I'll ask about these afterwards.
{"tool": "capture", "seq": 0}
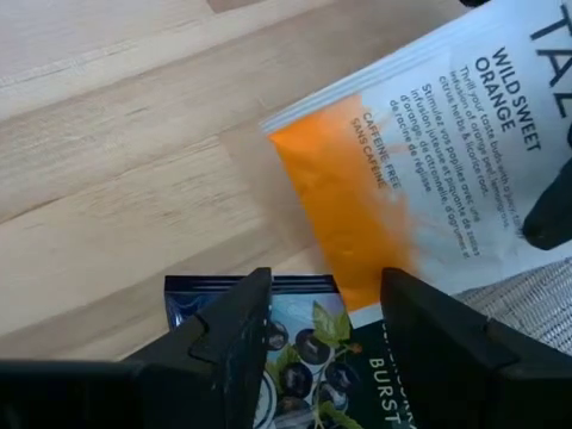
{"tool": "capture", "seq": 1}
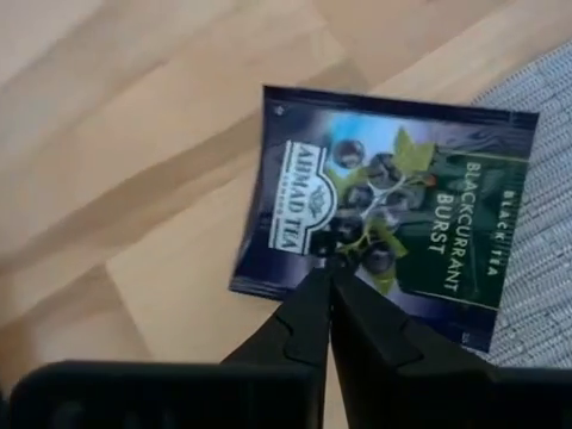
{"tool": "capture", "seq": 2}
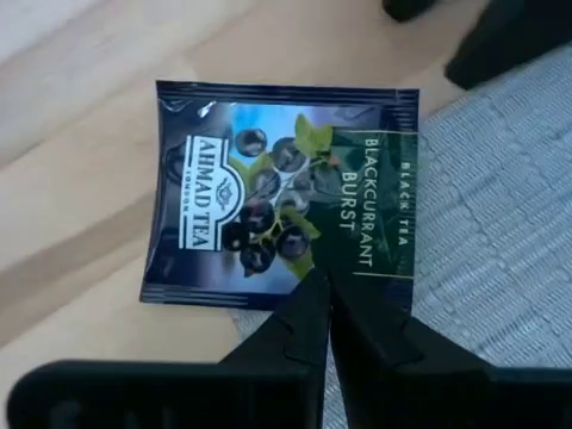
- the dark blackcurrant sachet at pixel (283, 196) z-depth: 4.3 inches
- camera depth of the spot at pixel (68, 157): 4.7 inches
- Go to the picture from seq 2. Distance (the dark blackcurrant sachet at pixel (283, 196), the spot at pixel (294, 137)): 0.7 inches
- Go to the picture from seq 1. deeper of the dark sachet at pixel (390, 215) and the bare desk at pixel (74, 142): The bare desk
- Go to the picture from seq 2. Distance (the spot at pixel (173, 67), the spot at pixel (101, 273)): 2.7 inches
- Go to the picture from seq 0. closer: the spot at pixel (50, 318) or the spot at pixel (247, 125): The spot at pixel (50, 318)
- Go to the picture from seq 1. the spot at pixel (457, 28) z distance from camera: 4.6 inches
